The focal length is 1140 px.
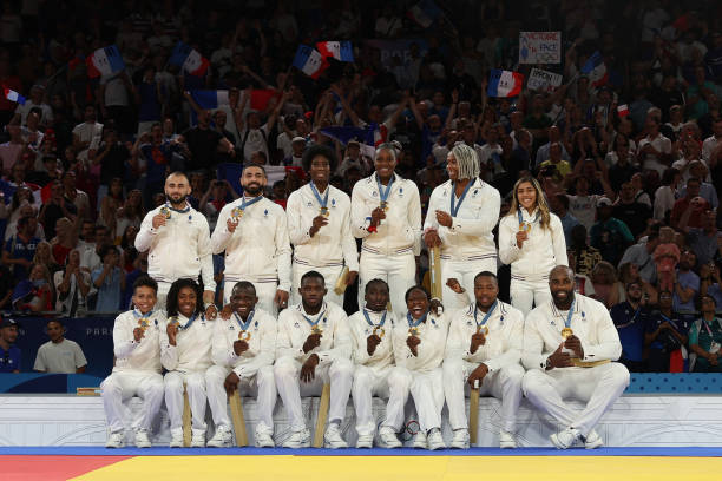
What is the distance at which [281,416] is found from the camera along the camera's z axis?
1022 cm

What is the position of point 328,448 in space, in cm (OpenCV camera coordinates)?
(-28, 180, 986)

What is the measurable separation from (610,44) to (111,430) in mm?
10874

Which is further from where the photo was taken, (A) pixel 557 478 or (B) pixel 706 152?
(B) pixel 706 152

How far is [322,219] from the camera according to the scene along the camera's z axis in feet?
34.6

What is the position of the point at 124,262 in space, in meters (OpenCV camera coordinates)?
(-2.84, 0.26, 13.68)

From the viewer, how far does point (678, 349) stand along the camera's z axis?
11.5 metres

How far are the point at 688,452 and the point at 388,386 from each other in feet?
8.51

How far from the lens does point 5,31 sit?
63.6ft

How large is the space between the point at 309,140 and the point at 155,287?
5012 millimetres

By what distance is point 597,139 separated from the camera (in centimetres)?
1567

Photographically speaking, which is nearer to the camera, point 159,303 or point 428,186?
point 159,303

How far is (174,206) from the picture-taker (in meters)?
10.9

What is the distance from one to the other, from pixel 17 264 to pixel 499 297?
20.8ft

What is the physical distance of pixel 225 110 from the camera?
16.5 metres

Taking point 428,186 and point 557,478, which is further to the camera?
point 428,186

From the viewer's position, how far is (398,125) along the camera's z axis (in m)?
15.8

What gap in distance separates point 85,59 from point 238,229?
8.46 m

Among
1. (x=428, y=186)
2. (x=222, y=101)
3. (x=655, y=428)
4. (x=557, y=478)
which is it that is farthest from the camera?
(x=222, y=101)

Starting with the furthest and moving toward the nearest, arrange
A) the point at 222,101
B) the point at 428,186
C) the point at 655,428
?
the point at 222,101 → the point at 428,186 → the point at 655,428

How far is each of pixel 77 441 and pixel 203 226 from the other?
2.30 metres

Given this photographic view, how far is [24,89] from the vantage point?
60.6 ft

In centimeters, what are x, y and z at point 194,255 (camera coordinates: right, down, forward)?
(-159, 14, 1084)
